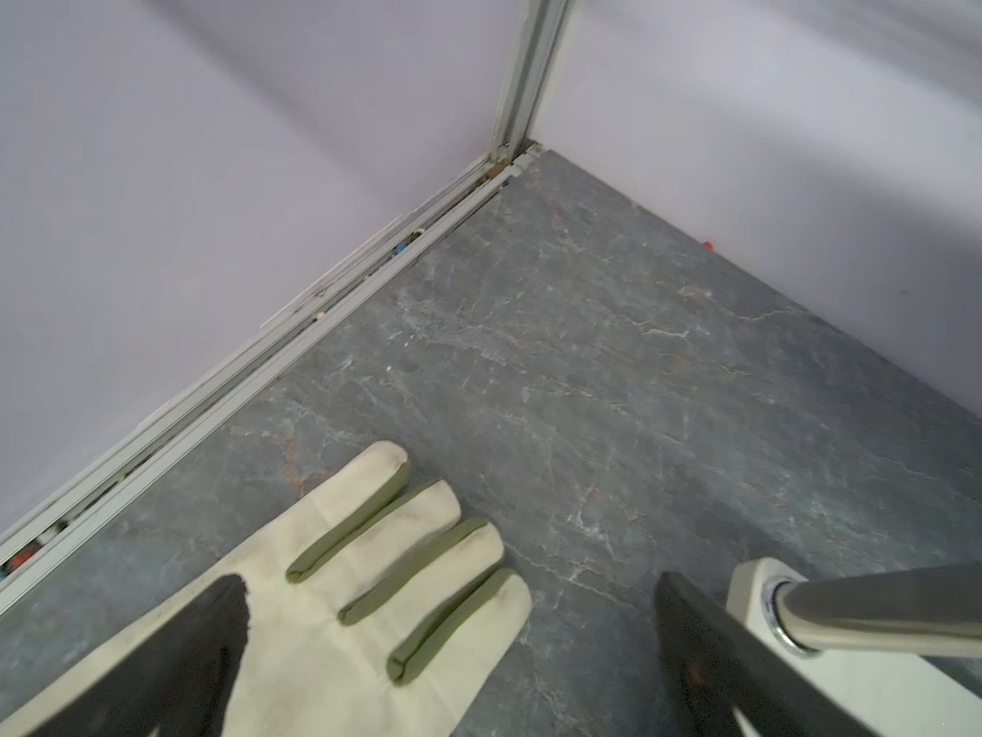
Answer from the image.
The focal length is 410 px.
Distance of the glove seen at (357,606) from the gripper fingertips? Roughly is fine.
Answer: 14 centimetres
